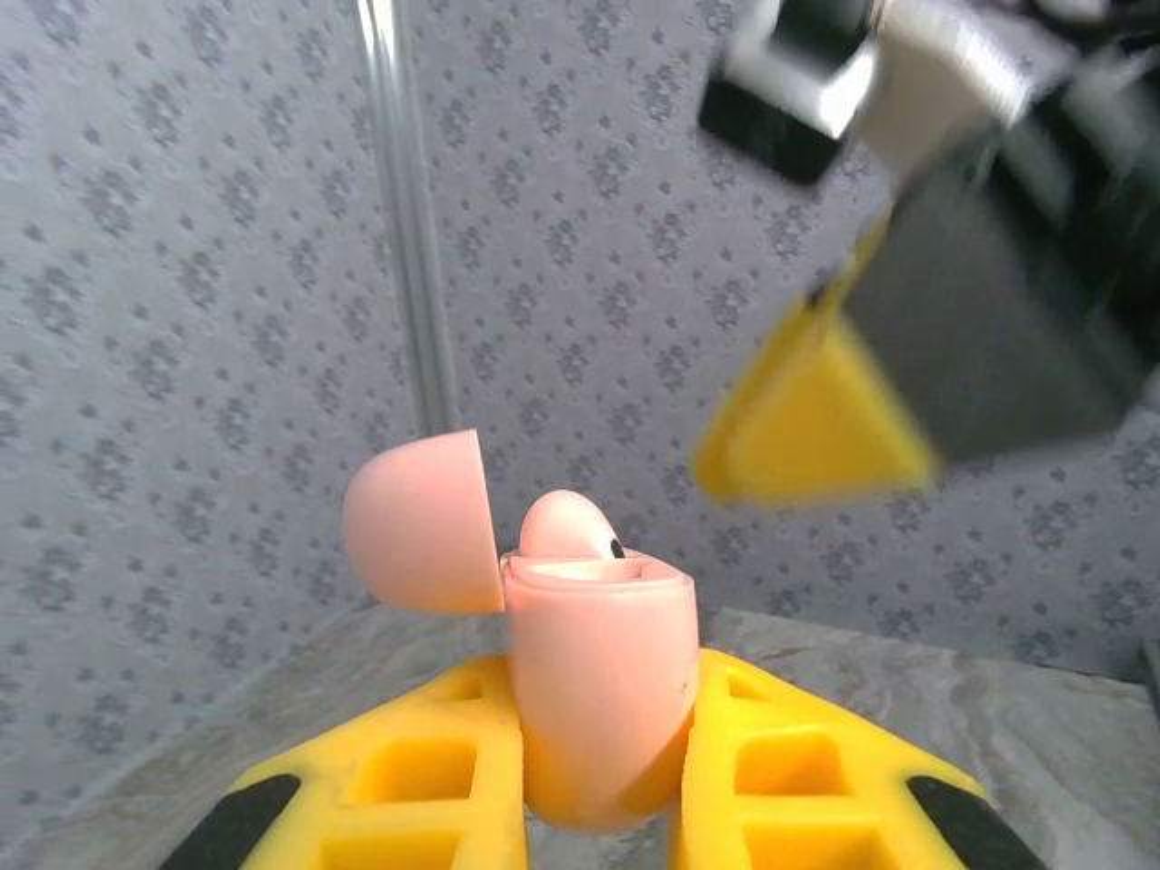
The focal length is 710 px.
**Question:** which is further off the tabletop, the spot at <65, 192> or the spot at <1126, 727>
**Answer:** The spot at <65, 192>.

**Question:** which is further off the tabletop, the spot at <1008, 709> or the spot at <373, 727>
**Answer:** The spot at <373, 727>.

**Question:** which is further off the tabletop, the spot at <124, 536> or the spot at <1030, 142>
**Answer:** The spot at <1030, 142>.

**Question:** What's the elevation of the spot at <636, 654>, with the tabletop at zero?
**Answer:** 351 mm.

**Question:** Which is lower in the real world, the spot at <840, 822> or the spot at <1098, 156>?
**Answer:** The spot at <840, 822>.

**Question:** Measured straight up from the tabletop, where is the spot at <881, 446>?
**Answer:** 350 mm.

